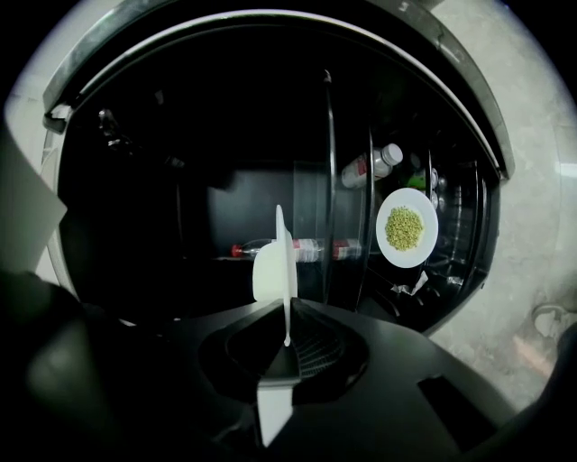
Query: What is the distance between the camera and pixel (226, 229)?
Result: 36.1 cm
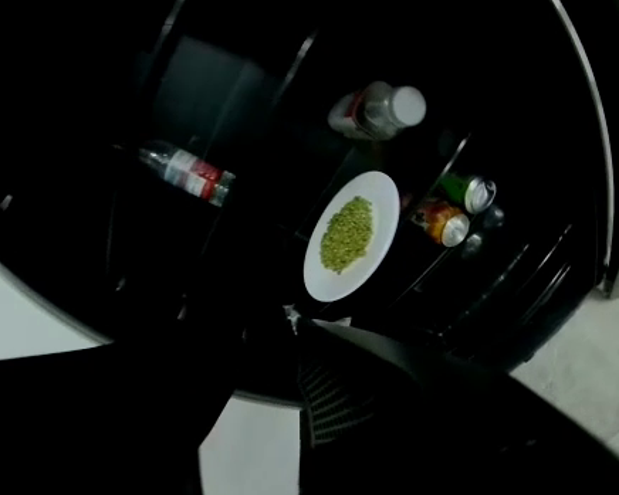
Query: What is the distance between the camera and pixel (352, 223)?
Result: 23.3 cm
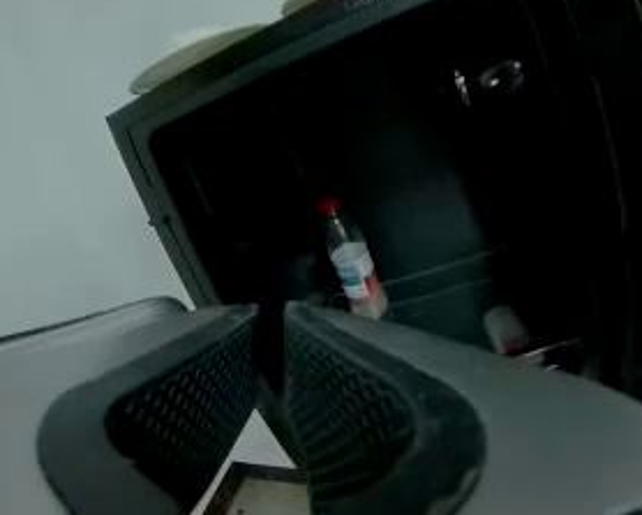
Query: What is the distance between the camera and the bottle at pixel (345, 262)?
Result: 57.9 cm
